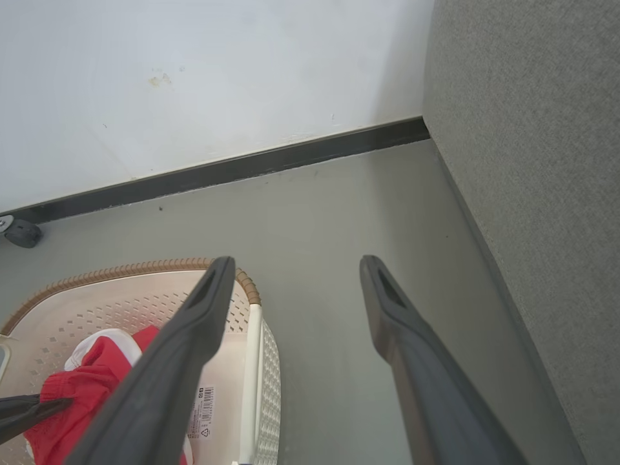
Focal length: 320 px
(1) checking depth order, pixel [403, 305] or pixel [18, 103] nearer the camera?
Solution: pixel [403, 305]
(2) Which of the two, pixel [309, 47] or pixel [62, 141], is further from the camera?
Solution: Pixel [62, 141] is further.
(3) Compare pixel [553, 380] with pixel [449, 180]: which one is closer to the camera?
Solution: It's pixel [553, 380].
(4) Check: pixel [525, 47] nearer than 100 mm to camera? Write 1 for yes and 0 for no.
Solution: 0
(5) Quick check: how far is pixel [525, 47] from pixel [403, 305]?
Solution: ~215 mm
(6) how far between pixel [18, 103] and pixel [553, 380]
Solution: Approximately 743 mm.
